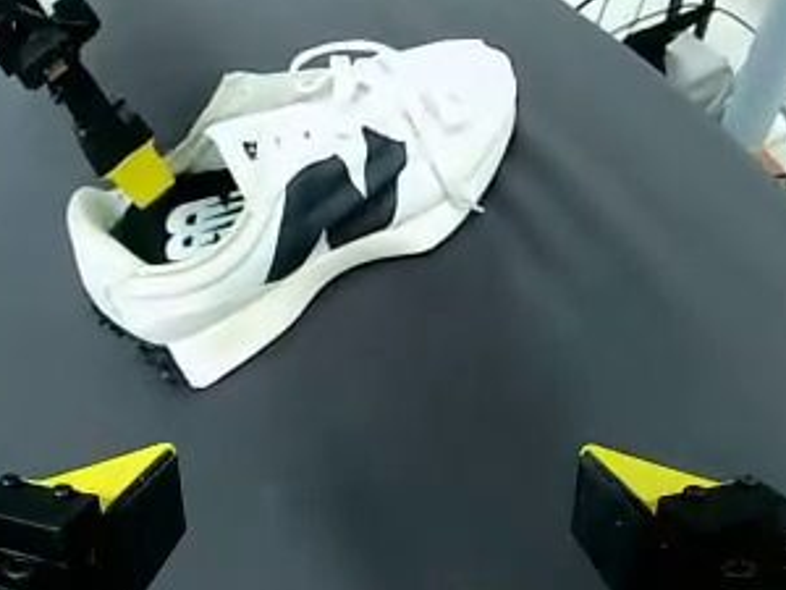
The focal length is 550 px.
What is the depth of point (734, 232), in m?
0.308
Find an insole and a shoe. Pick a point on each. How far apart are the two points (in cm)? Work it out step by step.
Insole: at (166, 232), depth ≈ 27.0 cm
Shoe: at (328, 169), depth ≈ 26.5 cm
Gap across the image ≈ 9.0 cm
Depth gap = 27.0 − 26.5 = 0.5 cm
Total distance = √(gap across the image² + depth gap²) = √(9.0² + 0.5²) = 9.0 cm
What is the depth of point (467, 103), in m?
0.301
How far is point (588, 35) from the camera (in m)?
0.425
